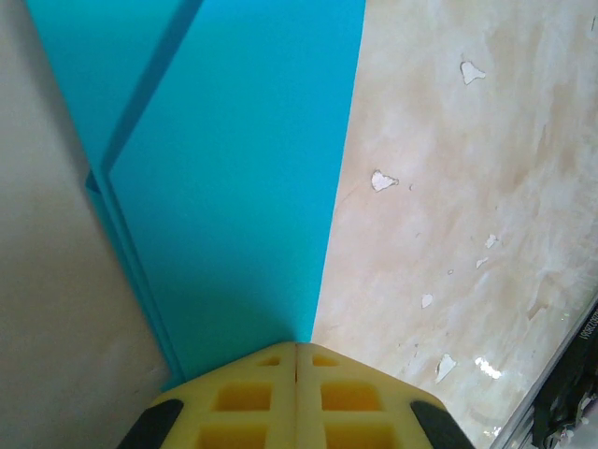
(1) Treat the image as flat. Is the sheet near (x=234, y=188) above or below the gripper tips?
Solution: Above
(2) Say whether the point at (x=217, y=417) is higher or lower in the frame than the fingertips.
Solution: Lower
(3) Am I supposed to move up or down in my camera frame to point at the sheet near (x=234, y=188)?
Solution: Up
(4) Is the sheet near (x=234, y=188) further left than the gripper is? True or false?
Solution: True
